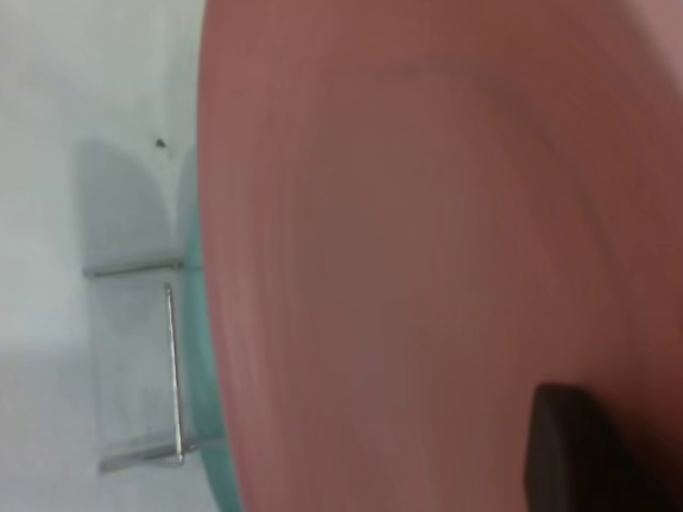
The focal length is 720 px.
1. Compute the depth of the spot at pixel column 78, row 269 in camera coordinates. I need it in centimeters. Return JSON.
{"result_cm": 32.3}
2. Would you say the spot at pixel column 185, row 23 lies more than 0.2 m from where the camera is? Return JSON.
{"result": true}
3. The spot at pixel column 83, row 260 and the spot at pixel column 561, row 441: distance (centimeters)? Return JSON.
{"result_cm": 26.5}
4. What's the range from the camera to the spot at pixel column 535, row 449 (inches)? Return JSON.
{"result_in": 4.9}
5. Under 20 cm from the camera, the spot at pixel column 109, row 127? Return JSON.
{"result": false}
